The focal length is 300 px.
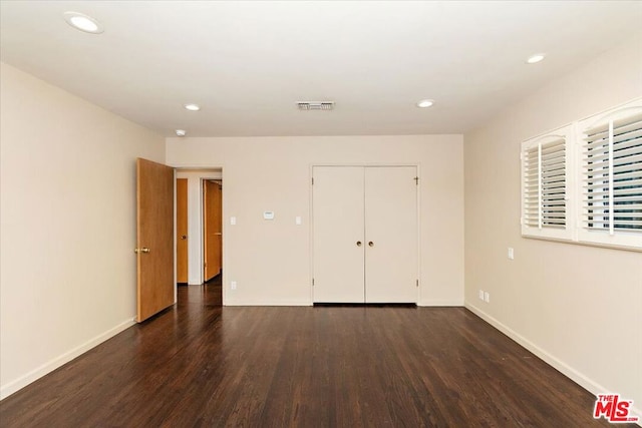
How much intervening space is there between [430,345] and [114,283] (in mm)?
3580

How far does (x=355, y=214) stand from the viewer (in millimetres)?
4520

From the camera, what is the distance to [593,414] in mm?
2037

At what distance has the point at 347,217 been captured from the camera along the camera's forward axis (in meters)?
4.52

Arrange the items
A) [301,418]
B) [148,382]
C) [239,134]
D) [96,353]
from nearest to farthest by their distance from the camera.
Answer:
[301,418] < [148,382] < [96,353] < [239,134]

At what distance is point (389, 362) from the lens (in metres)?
2.76

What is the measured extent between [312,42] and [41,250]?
281cm

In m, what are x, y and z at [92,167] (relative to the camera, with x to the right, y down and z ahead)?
(-2.40, -0.48, 3.16)

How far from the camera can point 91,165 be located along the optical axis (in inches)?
124

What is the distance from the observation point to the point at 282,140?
450 centimetres

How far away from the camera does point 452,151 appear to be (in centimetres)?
445

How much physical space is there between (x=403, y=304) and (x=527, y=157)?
256 cm

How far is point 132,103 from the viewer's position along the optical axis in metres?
3.12

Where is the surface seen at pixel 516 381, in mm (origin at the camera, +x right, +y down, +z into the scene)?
(1586, 1362, 2445)

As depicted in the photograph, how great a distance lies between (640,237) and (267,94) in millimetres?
3004

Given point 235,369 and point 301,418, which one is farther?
point 235,369

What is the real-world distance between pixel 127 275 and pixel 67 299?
33.8 inches

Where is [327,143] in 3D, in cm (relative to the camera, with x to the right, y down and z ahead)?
(10, -105, 449)

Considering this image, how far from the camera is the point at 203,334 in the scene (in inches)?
135

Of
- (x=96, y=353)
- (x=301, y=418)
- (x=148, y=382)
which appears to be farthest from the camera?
(x=96, y=353)

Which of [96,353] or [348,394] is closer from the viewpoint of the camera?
[348,394]

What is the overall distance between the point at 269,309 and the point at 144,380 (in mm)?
1955

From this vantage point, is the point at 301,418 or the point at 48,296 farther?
the point at 48,296
